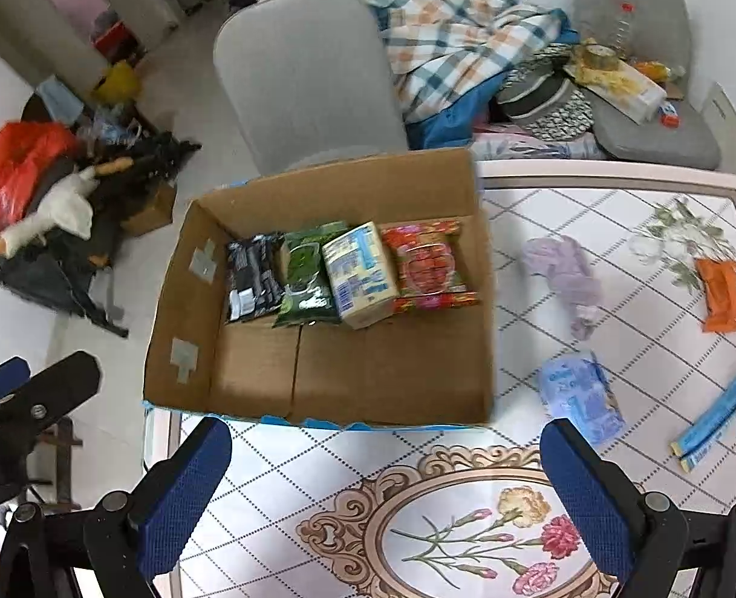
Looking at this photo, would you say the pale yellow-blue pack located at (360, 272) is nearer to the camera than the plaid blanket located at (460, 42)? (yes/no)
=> yes
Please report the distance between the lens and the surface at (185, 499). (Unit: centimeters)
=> roughly 7.6 centimeters
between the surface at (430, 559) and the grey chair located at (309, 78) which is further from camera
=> the grey chair located at (309, 78)
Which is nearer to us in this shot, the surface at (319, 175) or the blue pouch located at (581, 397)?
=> the blue pouch located at (581, 397)
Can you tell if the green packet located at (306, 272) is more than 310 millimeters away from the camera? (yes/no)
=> yes
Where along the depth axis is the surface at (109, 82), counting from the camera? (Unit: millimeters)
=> roughly 2289 millimeters
